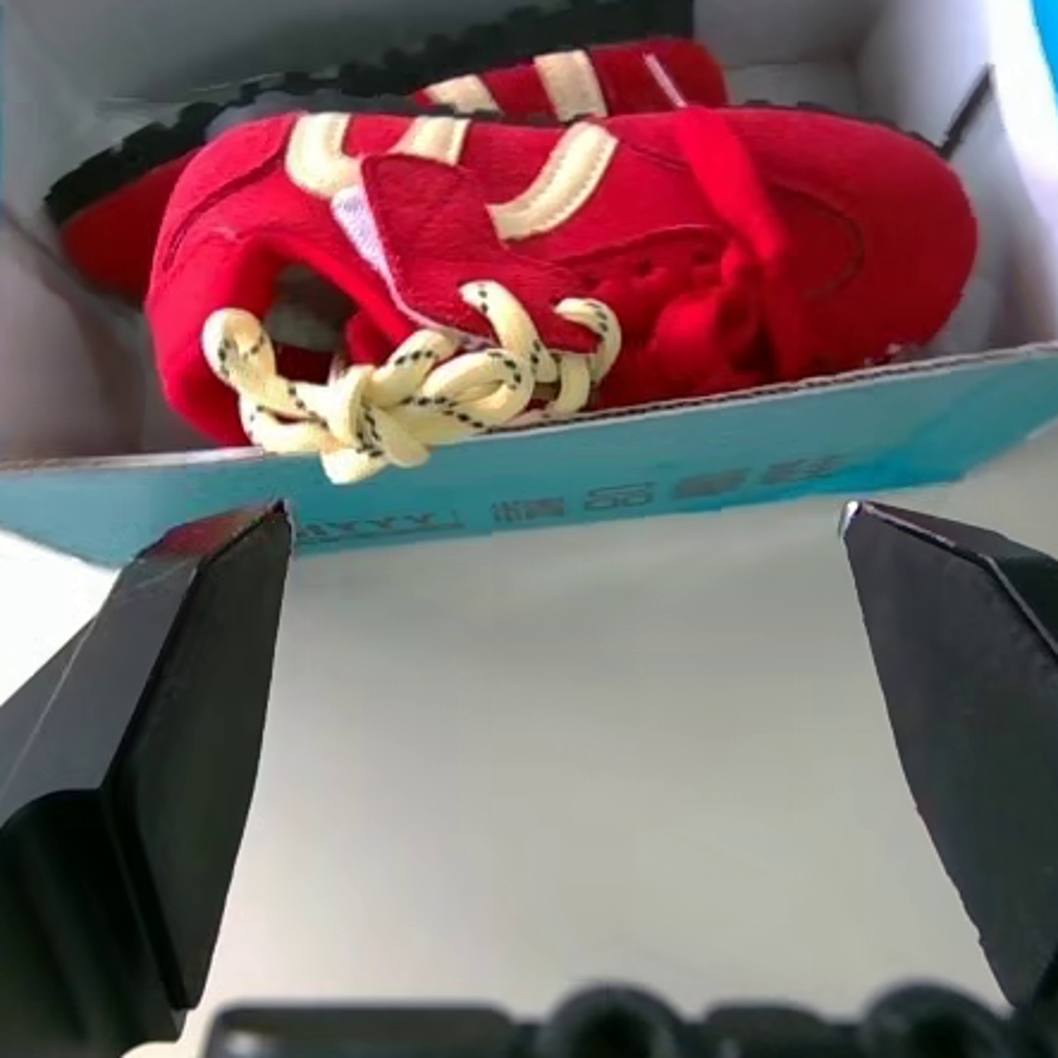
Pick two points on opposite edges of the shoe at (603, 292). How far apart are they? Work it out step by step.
Actual size ≈ 15.4 cm
Opposite edges: (149, 301), (960, 286)
Apparent size = sqrt((960 - 149)^2 + (301 - 286)^2) = 811 px
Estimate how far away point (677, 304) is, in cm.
16.3
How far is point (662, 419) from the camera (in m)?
0.151
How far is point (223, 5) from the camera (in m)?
0.218
